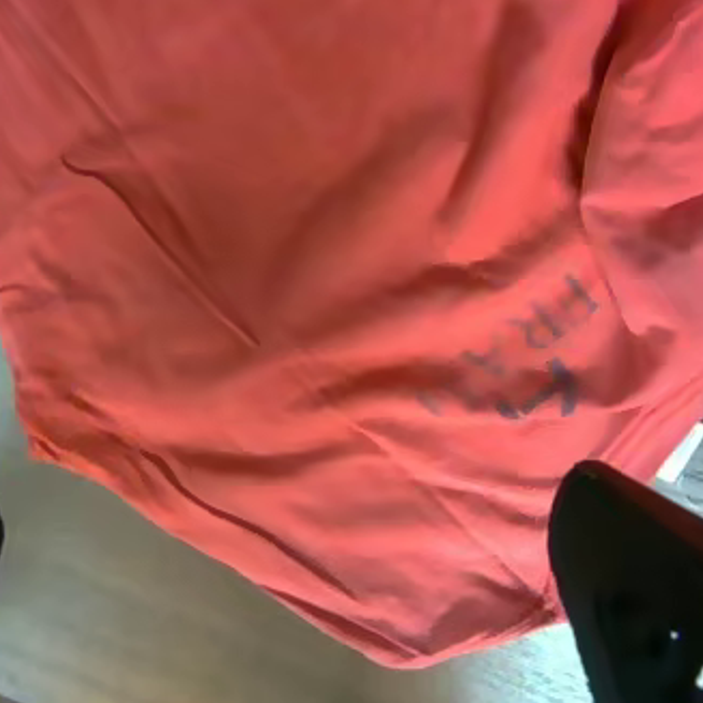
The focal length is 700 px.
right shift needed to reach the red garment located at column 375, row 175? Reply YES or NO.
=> YES
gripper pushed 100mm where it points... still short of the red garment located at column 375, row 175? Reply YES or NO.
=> YES
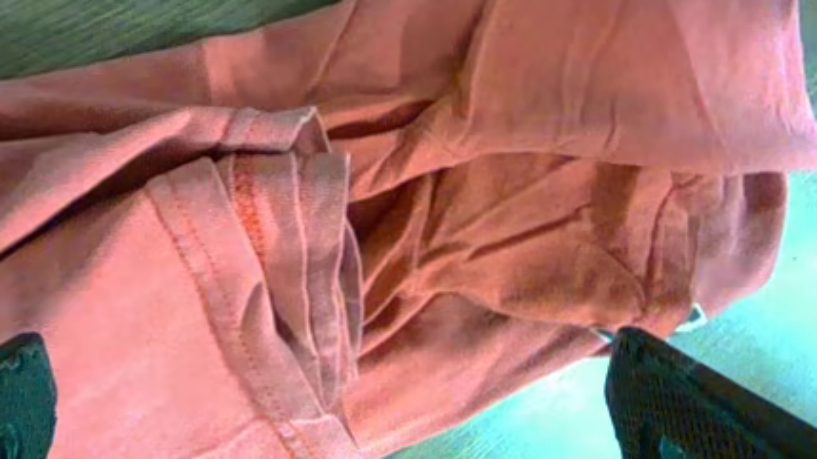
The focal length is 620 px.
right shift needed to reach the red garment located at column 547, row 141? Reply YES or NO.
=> YES
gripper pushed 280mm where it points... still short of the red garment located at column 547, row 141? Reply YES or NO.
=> NO
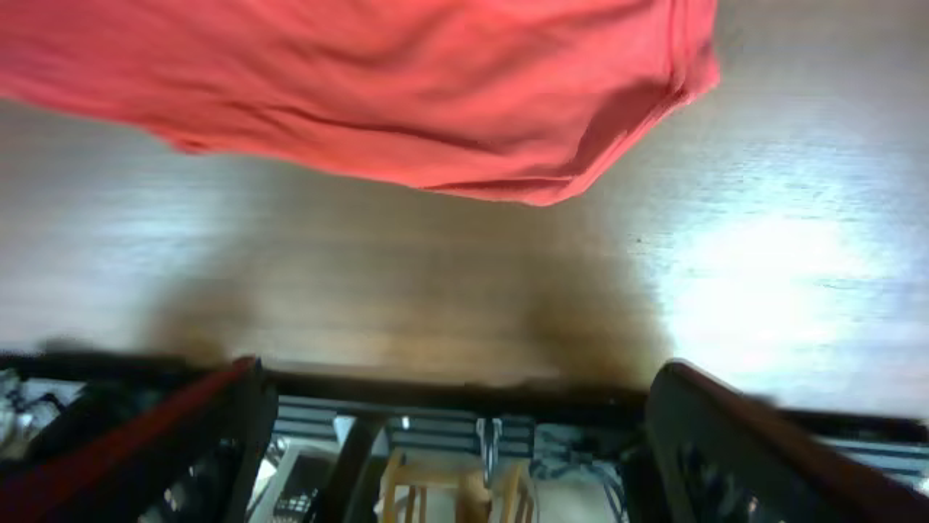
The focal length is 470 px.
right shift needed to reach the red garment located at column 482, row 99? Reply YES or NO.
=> YES
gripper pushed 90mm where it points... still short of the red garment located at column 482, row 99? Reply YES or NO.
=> YES
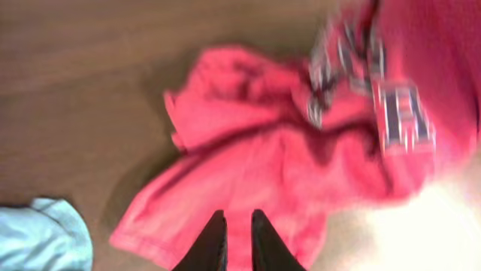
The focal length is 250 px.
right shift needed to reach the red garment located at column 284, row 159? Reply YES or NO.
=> YES
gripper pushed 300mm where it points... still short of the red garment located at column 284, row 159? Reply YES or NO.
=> NO
